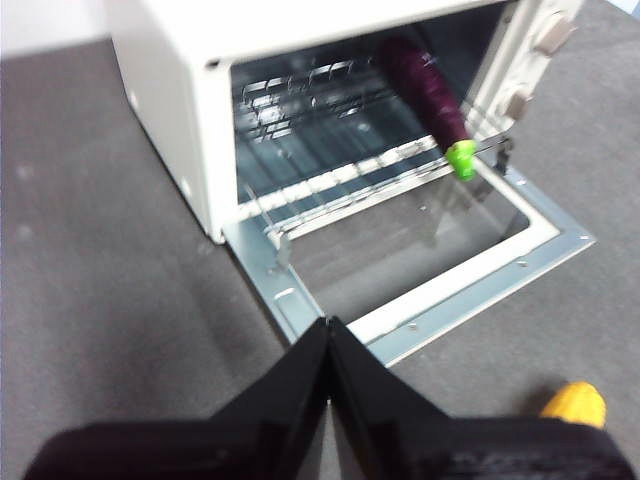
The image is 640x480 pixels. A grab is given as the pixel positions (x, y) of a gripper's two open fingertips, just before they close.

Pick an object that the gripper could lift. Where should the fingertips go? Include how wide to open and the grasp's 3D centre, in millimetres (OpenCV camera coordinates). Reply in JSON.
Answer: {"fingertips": [[450, 266], [500, 322]], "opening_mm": 63, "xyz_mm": [127, 46, 392]}

